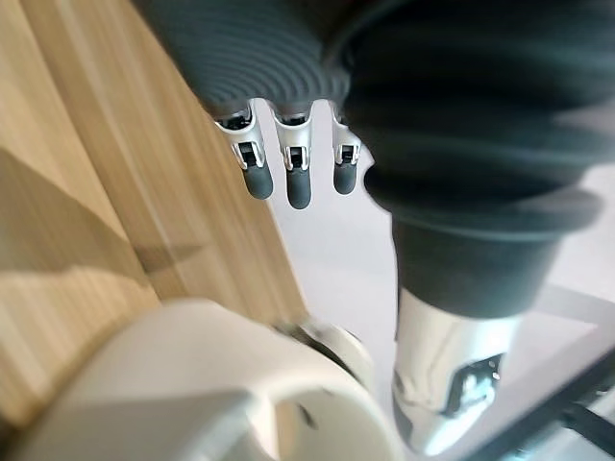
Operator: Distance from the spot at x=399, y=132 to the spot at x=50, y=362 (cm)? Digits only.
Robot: 9.5
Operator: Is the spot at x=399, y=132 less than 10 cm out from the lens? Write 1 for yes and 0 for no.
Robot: 1
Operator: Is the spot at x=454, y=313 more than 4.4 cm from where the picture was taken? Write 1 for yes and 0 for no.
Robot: 1
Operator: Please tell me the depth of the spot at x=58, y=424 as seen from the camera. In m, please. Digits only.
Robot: 0.062
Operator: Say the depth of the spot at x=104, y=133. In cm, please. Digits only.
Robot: 9.5
